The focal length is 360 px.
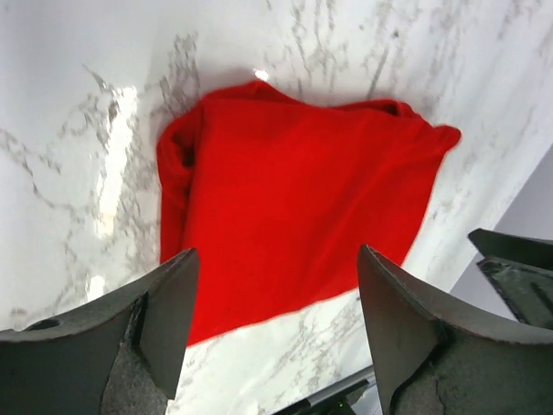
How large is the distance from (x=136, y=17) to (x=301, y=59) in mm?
102

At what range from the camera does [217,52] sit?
0.639 ft

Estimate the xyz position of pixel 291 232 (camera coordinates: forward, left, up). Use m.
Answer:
(0.280, -0.011, -0.020)

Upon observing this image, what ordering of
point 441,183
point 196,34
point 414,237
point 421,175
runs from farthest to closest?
point 441,183 > point 414,237 > point 421,175 > point 196,34

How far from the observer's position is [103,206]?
0.678ft

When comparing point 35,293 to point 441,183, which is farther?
point 441,183

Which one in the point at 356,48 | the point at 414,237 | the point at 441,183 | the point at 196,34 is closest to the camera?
the point at 196,34

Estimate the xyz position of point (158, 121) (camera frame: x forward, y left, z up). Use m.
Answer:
(0.198, 0.065, 0.048)

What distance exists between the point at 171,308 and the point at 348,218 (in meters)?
0.221

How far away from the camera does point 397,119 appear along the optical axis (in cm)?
28.0

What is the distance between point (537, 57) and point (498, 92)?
0.066 metres

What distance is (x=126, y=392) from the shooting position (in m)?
0.079

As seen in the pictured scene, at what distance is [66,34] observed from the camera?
15.4cm

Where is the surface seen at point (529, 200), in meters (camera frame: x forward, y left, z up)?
(0.682, -0.491, 0.013)

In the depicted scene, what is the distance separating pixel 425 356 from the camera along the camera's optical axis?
0.254ft

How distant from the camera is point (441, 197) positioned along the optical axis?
462mm

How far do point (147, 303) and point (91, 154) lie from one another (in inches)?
5.02

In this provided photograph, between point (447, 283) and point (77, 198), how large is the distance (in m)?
0.690

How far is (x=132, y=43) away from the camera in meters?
0.170

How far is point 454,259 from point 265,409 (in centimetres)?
41.0

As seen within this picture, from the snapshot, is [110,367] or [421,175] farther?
[421,175]

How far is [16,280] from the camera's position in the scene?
202 millimetres
